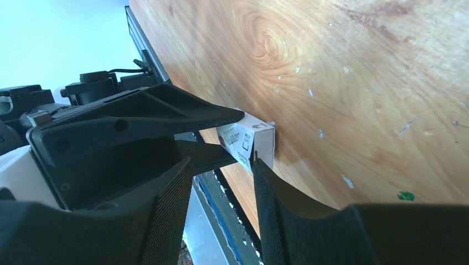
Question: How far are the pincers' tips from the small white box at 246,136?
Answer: About 2.3 cm straight-line.

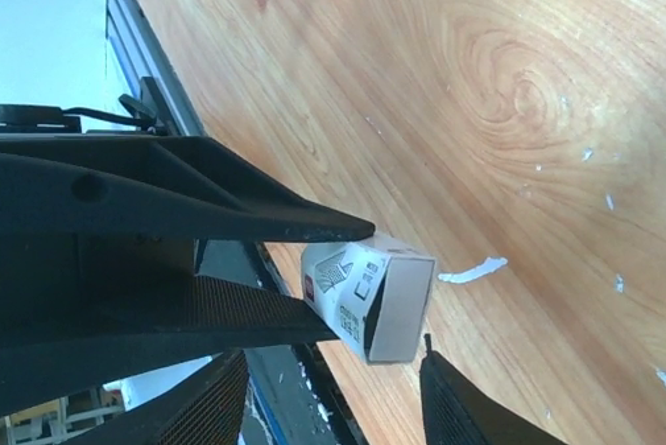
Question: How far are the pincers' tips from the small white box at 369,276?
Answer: About 2.5 cm straight-line.

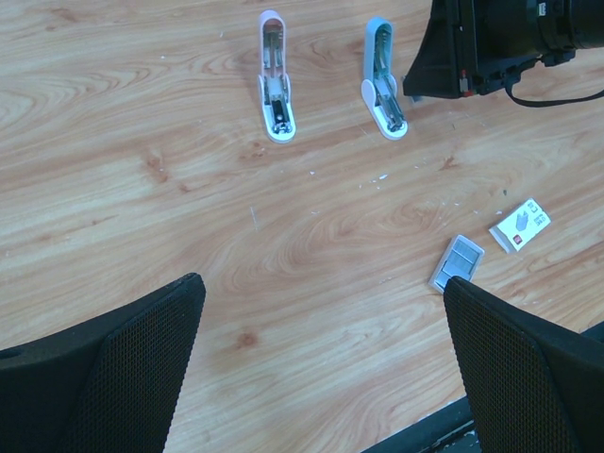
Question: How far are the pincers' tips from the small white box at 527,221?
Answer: About 31.8 cm straight-line.

